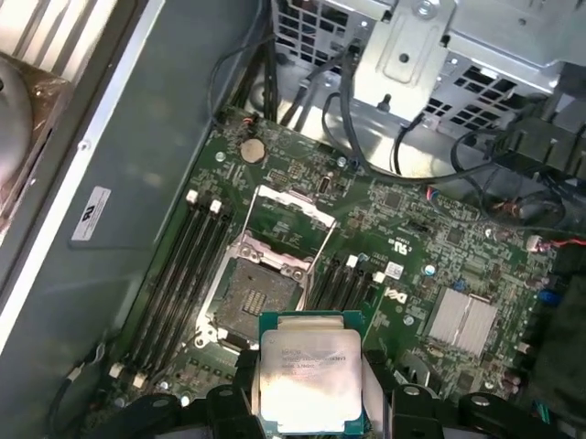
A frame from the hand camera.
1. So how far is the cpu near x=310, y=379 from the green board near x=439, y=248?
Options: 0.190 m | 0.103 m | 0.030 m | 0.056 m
0.190 m
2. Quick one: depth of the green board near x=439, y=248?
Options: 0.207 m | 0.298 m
0.298 m
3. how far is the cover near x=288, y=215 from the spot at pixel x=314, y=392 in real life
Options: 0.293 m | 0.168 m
0.168 m
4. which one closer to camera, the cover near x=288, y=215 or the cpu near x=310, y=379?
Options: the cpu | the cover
the cpu
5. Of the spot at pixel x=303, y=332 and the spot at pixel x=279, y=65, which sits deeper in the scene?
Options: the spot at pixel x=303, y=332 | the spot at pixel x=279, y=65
the spot at pixel x=279, y=65
